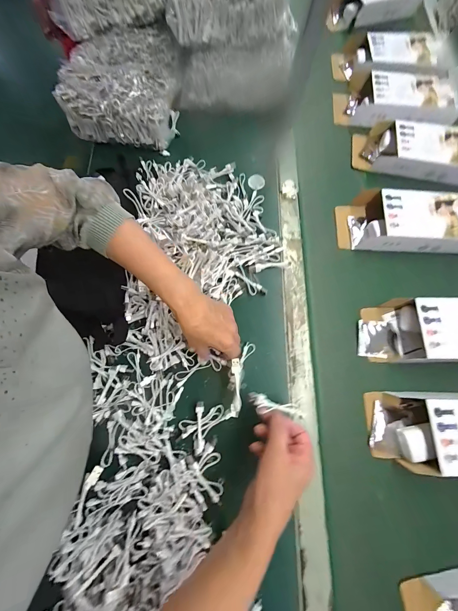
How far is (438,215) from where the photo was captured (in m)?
0.457

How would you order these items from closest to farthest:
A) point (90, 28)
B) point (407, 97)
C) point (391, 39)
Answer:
point (90, 28) < point (407, 97) < point (391, 39)

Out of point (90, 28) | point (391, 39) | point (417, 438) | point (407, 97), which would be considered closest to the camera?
point (417, 438)

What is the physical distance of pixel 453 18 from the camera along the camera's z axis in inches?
23.24

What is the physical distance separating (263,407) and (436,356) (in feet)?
0.931

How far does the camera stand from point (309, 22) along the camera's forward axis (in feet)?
1.179

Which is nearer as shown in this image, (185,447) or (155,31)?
(185,447)

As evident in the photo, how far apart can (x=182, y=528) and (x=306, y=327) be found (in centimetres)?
33.3

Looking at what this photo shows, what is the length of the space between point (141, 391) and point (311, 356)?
28.6cm

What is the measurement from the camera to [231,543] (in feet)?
0.920

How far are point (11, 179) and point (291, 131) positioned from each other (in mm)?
547

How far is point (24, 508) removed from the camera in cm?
23.0

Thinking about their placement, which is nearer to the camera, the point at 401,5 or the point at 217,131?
the point at 217,131

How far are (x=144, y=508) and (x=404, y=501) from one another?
436 mm

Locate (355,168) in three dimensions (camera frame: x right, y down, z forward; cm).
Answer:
(27.4, -30.2, 52.8)

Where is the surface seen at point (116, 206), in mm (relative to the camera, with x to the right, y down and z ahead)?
(-149, -133, 321)

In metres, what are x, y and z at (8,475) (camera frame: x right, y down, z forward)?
(-0.186, 0.141, 0.223)

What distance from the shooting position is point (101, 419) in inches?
15.72

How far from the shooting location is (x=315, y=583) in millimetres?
382

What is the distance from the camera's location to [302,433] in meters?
0.347

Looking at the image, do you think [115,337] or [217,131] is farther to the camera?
[217,131]

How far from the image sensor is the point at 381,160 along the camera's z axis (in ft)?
1.617

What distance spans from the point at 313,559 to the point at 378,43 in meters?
0.998
